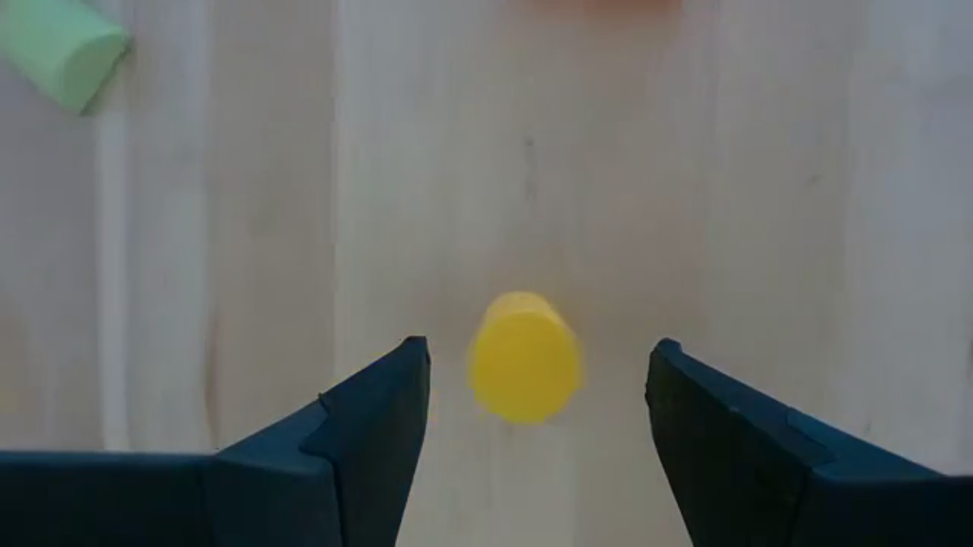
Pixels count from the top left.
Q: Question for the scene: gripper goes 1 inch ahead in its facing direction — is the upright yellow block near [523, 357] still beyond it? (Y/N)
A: N.
